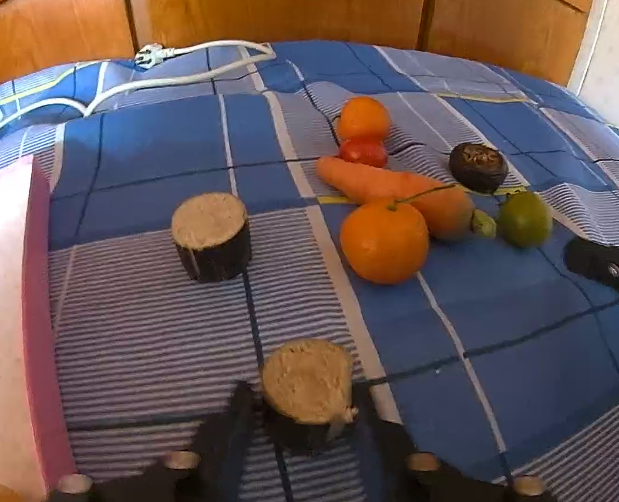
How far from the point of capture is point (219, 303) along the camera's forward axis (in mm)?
149

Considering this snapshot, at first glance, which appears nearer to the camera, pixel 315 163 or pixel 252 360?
pixel 252 360

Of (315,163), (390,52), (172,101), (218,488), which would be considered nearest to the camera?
(218,488)

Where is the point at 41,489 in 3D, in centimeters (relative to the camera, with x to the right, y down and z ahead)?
(-9.8, 8.3, 8.2)

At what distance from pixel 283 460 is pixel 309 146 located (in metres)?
0.196

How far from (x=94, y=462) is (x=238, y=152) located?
0.196m

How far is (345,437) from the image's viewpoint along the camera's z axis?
0.110 m

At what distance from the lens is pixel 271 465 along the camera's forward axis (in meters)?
0.102

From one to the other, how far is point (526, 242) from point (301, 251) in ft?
0.412

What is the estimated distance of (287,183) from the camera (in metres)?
0.212

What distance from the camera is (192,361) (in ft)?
0.423

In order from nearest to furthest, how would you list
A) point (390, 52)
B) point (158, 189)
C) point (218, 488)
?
point (218, 488) → point (158, 189) → point (390, 52)

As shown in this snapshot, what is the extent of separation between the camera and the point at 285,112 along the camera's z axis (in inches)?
10.57

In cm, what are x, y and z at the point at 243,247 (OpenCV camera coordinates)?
(-2.9, -0.2, 15.5)

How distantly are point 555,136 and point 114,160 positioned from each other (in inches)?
16.05

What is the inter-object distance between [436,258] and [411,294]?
0.029 meters

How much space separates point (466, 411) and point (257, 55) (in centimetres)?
35.9

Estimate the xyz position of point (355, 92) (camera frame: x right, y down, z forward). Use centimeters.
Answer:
(4.2, -14.9, 31.2)

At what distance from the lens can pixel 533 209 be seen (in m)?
0.175

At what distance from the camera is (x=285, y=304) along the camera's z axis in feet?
0.494

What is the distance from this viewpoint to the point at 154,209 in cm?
19.1

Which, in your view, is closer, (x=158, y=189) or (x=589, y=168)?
(x=158, y=189)

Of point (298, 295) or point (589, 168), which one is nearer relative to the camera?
point (298, 295)
